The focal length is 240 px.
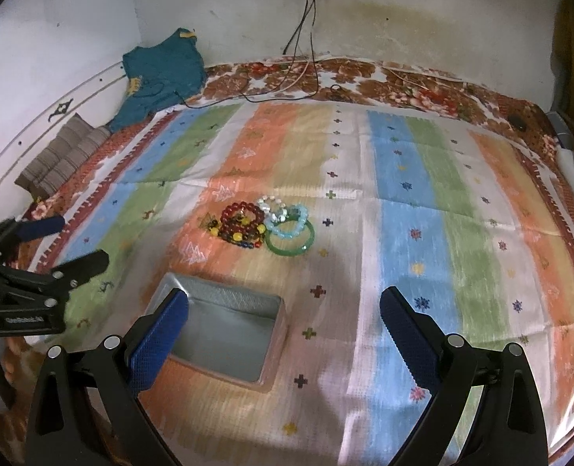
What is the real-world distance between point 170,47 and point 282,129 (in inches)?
33.78

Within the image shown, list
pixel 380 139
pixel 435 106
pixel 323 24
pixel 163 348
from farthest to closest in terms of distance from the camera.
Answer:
pixel 323 24, pixel 435 106, pixel 380 139, pixel 163 348

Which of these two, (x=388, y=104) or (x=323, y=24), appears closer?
(x=388, y=104)

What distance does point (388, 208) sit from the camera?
366mm

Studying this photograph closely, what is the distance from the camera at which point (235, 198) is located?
1.368ft

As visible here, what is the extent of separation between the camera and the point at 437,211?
358 mm

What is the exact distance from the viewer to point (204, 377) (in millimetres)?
228

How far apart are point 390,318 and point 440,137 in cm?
62.4

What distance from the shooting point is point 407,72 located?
0.700 metres

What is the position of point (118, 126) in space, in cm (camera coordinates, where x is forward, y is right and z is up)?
(69.9, -64.7, 40.2)

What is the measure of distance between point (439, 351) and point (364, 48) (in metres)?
1.056

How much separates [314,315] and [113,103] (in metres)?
1.205

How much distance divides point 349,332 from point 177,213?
0.335m

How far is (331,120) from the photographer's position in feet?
1.867

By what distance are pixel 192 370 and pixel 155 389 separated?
5.7cm

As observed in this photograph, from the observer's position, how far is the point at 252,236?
361mm

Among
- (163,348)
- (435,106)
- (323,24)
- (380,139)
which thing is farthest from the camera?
(323,24)

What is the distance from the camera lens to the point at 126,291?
298 millimetres

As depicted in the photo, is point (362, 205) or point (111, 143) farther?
point (111, 143)

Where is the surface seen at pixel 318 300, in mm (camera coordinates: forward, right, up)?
(288, 39, -83)

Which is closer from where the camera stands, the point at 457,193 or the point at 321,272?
the point at 321,272

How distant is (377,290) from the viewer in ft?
0.942

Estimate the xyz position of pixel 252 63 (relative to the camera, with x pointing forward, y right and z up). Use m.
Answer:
(0.863, -0.152, 0.736)
